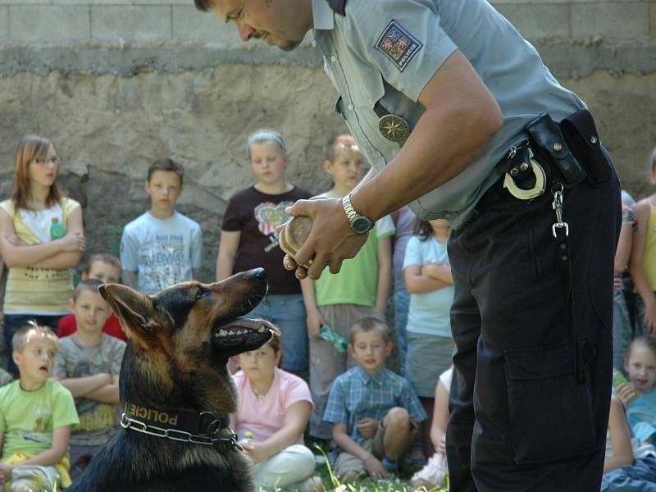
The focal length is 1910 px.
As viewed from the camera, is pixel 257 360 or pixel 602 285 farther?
pixel 257 360

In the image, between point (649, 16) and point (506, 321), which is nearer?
point (506, 321)

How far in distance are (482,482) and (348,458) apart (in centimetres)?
708

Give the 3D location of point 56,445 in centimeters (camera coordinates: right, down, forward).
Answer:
(-167, 123, 1174)

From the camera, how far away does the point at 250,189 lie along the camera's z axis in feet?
47.3

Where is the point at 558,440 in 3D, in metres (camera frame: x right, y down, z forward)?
(0.61, 0.52, 5.09)

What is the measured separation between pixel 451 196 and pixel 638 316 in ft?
28.0

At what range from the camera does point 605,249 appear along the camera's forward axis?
209 inches

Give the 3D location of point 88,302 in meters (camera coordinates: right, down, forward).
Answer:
(-1.60, 0.38, 12.78)

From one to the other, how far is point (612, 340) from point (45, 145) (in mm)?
9100

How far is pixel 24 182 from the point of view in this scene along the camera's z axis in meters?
14.0

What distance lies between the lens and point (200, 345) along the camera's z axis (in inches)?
307

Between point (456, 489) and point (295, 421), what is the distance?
5881 mm

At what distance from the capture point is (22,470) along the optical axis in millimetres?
11336

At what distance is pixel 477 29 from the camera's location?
17.6ft

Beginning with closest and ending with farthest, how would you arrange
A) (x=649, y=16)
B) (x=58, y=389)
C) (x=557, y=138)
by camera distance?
(x=557, y=138) < (x=58, y=389) < (x=649, y=16)

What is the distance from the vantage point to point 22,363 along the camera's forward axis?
12.0 metres

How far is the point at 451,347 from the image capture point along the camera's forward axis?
1327 centimetres

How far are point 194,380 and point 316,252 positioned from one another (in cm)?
241

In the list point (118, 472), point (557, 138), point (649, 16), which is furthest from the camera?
point (649, 16)

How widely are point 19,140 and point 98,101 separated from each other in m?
0.72

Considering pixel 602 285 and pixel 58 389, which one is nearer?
pixel 602 285

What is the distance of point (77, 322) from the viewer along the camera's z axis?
42.8ft
